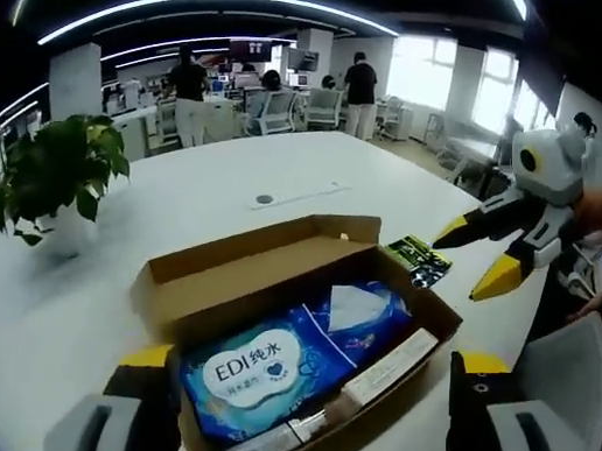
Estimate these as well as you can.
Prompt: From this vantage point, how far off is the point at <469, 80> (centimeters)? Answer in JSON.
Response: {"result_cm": 309.6}

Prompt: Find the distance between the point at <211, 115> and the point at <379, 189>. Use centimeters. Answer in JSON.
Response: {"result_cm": 256.1}

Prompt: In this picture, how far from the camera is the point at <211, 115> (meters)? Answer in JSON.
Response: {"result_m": 2.552}

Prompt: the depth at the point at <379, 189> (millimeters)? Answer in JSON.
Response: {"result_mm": 678}

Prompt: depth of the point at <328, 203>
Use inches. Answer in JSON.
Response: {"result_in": 23.0}

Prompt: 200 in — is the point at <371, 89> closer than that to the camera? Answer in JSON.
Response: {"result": true}

